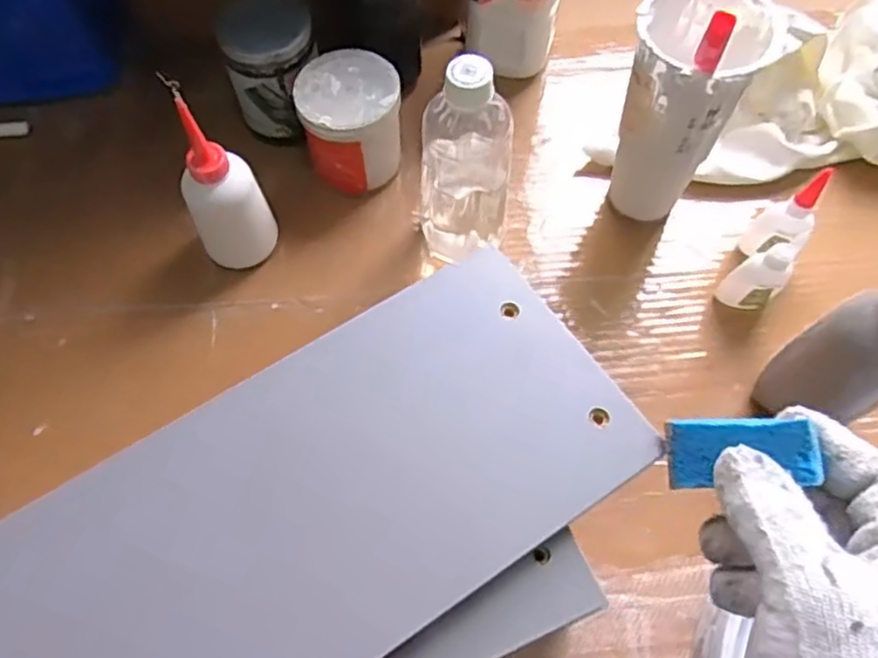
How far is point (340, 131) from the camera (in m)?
0.550
